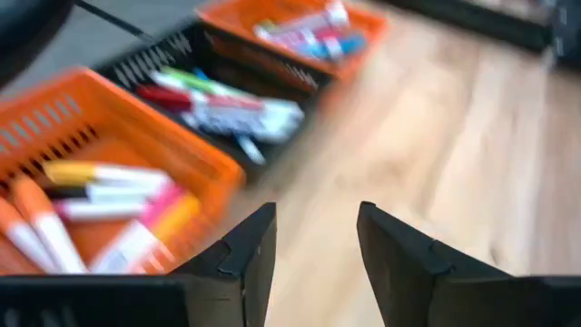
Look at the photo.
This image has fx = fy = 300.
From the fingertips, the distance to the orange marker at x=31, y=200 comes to one hundred eighty-four millimetres.
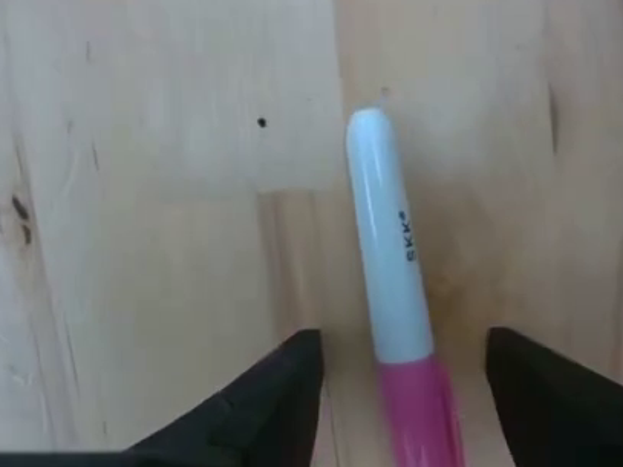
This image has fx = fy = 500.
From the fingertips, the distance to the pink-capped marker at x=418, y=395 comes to twenty-one millimetres.
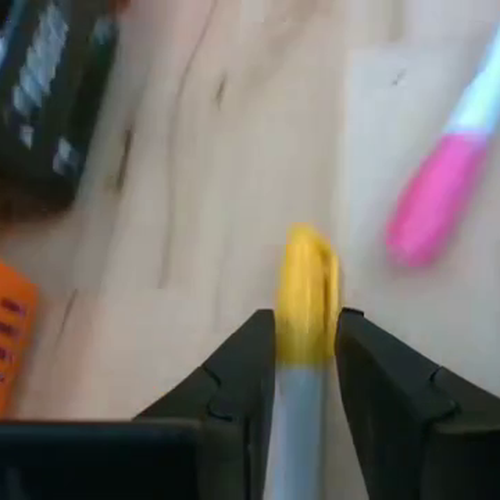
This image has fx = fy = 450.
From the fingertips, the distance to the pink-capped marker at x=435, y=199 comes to forty-eight millimetres.
